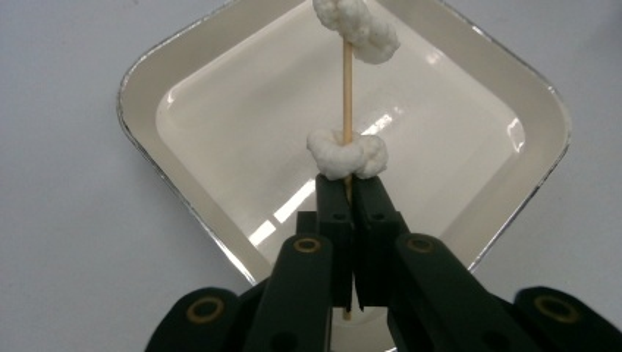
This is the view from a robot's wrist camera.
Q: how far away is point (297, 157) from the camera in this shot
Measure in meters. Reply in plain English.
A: Measured from the camera, point (297, 157) is 0.139 m away.
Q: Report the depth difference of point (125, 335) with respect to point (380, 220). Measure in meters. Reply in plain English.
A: Along the depth axis, point (125, 335) lies beyond point (380, 220) by 0.035 m.
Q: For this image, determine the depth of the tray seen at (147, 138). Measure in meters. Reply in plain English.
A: The tray seen at (147, 138) appears at a camera distance of 0.126 m.
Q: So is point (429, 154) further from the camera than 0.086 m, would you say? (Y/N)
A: Y
